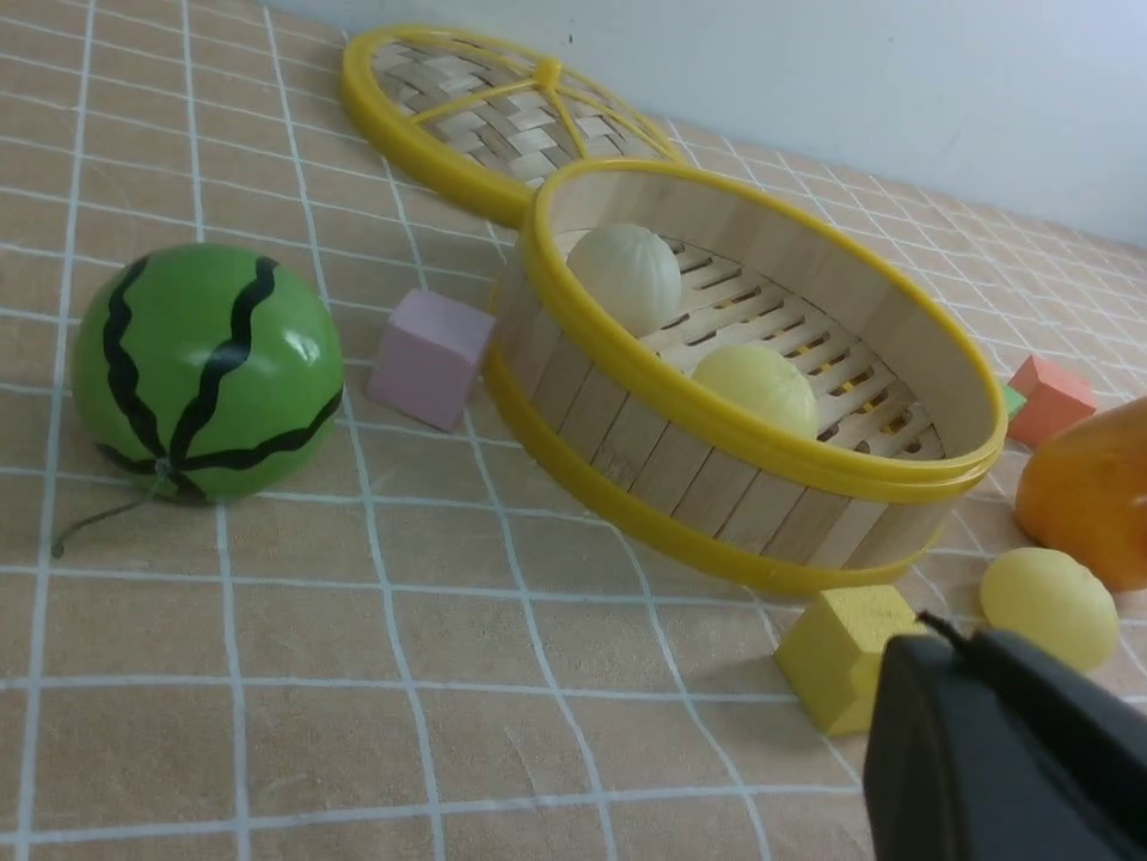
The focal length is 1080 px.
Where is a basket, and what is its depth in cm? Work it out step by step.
Pixel: (798, 516)
Opposite edges: (512, 256), (952, 507)
Size in pixels = sqrt((952 - 512)**2 + (507 - 256)**2) = 507 px
Real size ~ 19.4 cm
Distance = focal length * real size / size in pixels = 1080 * 19.4 / 507 = 41.3 cm
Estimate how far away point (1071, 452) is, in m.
0.50
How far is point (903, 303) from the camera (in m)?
0.53
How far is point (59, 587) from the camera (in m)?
0.29
